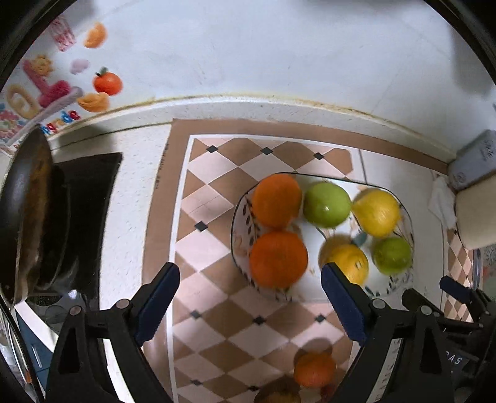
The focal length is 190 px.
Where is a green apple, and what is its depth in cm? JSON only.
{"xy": [328, 203], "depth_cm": 19.5}
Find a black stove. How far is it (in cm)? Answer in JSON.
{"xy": [88, 178], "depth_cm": 26.1}
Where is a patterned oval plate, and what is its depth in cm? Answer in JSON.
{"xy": [247, 230], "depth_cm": 22.8}
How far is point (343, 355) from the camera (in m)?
0.193
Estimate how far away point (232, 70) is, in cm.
20.8
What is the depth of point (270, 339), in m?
0.206
